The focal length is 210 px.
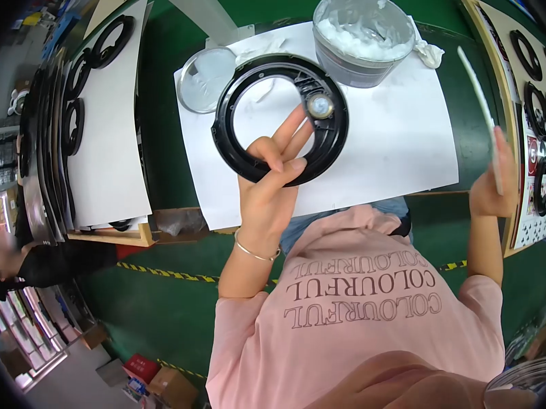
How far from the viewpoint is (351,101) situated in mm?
280

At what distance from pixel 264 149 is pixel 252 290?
231mm

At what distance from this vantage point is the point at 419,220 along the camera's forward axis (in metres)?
0.919

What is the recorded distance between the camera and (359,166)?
302mm

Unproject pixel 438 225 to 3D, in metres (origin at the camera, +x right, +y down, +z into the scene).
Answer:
(0.981, 0.126, 0.954)

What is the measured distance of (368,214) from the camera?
37.6 centimetres

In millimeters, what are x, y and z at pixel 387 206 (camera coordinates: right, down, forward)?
(258, 4, 424)

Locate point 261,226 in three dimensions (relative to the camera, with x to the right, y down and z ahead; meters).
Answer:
(-0.012, 0.024, 0.232)

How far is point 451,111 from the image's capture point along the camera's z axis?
0.238 metres

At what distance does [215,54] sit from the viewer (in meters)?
0.301

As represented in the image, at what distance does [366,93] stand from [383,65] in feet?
0.296

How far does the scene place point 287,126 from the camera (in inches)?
8.20

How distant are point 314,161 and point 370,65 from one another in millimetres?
139

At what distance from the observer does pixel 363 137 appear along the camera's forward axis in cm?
29.1

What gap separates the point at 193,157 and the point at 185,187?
64 mm

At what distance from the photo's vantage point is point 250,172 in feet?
0.676

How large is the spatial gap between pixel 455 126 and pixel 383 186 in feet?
0.617
